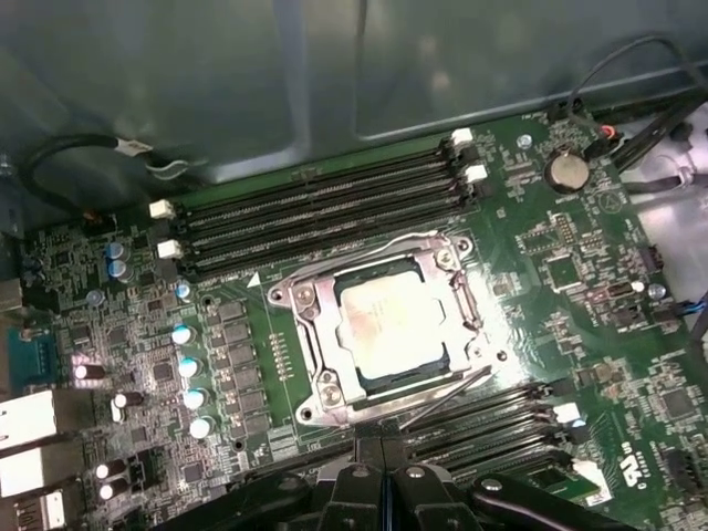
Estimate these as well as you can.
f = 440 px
sensor-to-cpu cover located at [322, 333] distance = 20 cm
the surface at [245, 331]/the surface at [460, 496] farther from lens = the surface at [245, 331]
distance from camera to the surface at [571, 431] = 18 cm
distance camera to the surface at [572, 25] = 18 cm
camera-to-surface at [638, 371] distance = 21 cm
the surface at [245, 331] to the cpu cover located at [322, 333] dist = 3 cm
